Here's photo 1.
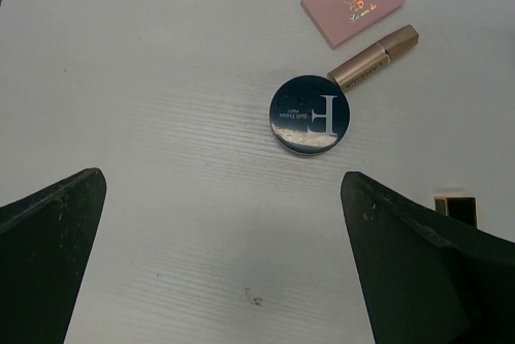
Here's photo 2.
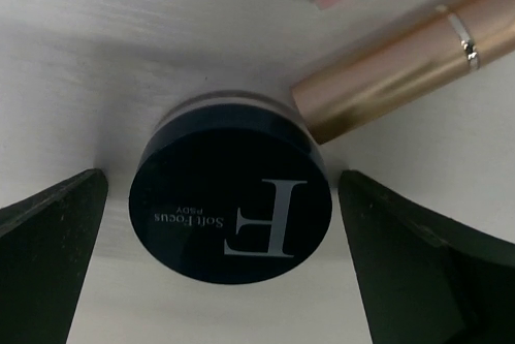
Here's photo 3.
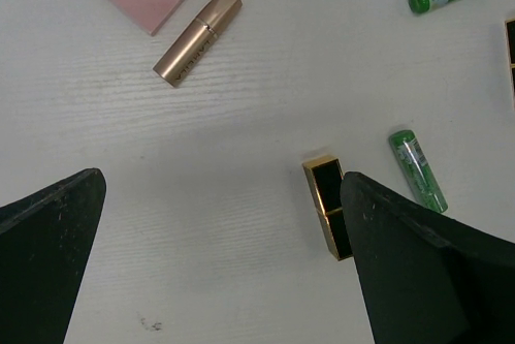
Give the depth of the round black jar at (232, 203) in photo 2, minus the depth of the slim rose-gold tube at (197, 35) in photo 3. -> -0.159 m.
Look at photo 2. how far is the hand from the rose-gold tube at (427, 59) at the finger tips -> ~0.079 m.
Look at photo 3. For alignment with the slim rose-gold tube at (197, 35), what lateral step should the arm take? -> 0.023 m left.
